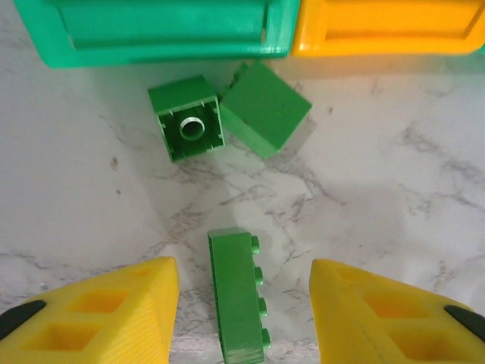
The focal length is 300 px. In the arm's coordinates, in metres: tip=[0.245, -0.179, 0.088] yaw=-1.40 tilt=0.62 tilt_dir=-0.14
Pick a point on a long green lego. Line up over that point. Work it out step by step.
Long green lego: pixel (239, 306)
Spot straight below the gripper: (223, 249)
Error right in the picture ≈ 0.008 m
Error up in the picture ≈ -0.028 m
Picture right, in the arm's axes = (cos(yaw), sin(yaw)) = (cos(-1.40), sin(-1.40)) = (0.170, -0.985)
Picture up, in the arm's axes = (-sin(yaw), cos(yaw)) = (0.985, 0.170)
Move = error right × picture right + error up × picture up = 0.008 × (0.170, -0.985) + (-0.028) × (0.985, 0.170) = (-0.026, -0.013) m
Target = tip + move = (0.245, -0.179) + (-0.026, -0.013) = (0.219, -0.192) m
Distance to move = √((-0.026)² + (-0.013)²) = 0.029 m
Already lined up (within 0.02 m)? 0.029 ≥ 0.02, so no
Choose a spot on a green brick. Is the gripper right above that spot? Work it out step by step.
Green brick: pixel (186, 104)
Spot straight below the gripper: (223, 249)
Error right in the picture ≈ -0.020 m
Error up in the picture ≈ 0.069 m
Picture right, in the arm's axes = (cos(yaw), sin(yaw)) = (cos(-1.40), sin(-1.40)) = (0.170, -0.985)
Picture up, in the arm's axes = (-sin(yaw), cos(yaw)) = (0.985, 0.170)
Move = error right × picture right + error up × picture up = -0.020 × (0.170, -0.985) + 0.069 × (0.985, 0.170) = (0.065, 0.031) m
Target = tip + move = (0.245, -0.179) + (0.065, 0.031) = (0.310, -0.148) m
Distance to move = √(0.065² + 0.031²) = 0.072 m
Lined up (within 0.02 m)? 0.072 ≥ 0.02, so no
